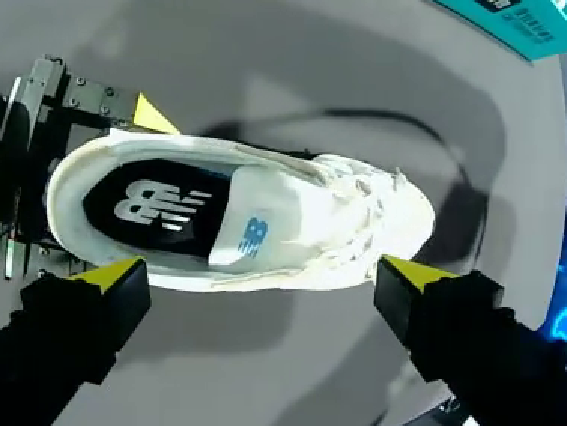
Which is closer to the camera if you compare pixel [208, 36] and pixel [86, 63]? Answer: Weighing pixel [208, 36] against pixel [86, 63] for camera distance, the nearer is pixel [86, 63].
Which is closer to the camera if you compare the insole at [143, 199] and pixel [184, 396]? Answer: Weighing the insole at [143, 199] against pixel [184, 396] for camera distance, the nearer is the insole at [143, 199].
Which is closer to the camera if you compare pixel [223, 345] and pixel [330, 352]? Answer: Weighing pixel [223, 345] against pixel [330, 352] for camera distance, the nearer is pixel [223, 345].
